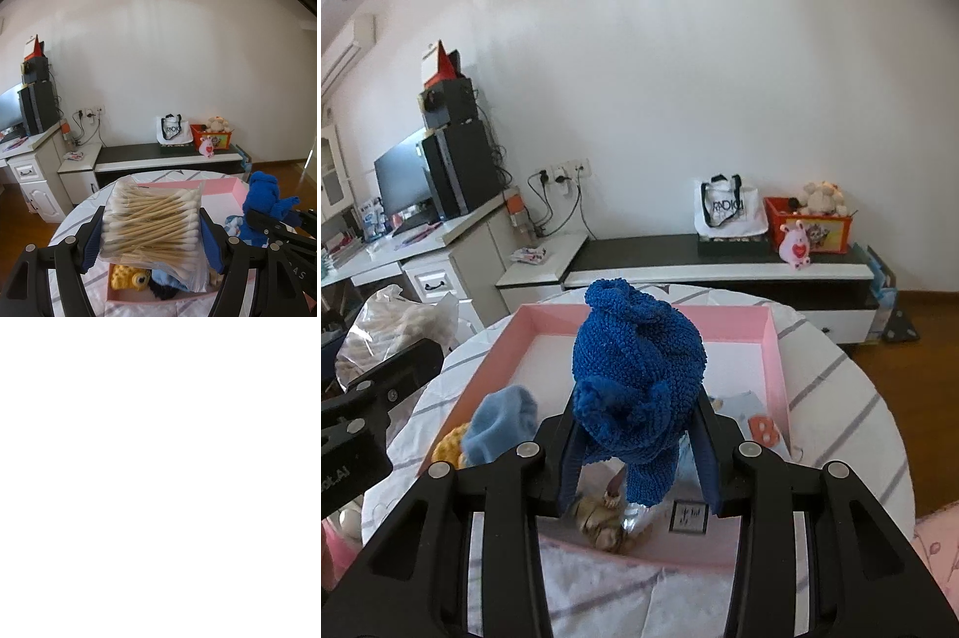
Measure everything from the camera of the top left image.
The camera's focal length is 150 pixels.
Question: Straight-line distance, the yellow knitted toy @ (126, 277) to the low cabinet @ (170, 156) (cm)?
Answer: about 100.4 centimetres

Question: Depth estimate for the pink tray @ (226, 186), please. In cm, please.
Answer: about 37.5 centimetres

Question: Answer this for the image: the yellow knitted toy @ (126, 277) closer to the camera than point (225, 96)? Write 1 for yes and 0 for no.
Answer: 1

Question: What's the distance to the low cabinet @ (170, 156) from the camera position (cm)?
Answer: about 114.9 centimetres

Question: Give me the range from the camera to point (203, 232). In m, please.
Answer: about 0.098 metres

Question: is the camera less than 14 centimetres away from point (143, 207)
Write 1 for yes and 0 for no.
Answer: 1

